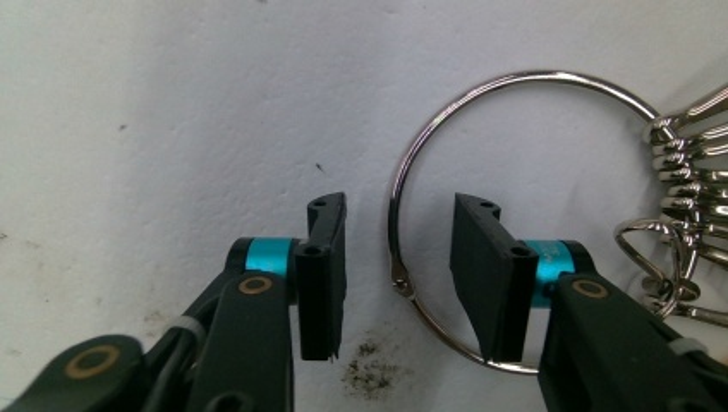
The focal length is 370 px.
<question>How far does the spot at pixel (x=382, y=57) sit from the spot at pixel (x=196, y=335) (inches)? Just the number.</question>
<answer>3.2</answer>
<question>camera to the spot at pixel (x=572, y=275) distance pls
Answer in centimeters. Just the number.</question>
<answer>7.1</answer>
